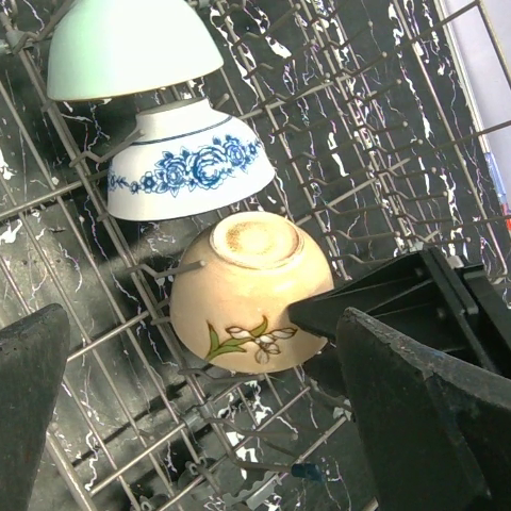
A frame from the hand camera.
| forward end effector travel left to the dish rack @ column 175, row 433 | 51 millimetres |
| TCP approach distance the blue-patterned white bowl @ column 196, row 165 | 134 millimetres |
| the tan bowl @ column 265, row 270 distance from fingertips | 137 millimetres |
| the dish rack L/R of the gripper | left |
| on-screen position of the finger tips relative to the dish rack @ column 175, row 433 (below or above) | above |
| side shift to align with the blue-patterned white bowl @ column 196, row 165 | left 5 millimetres |
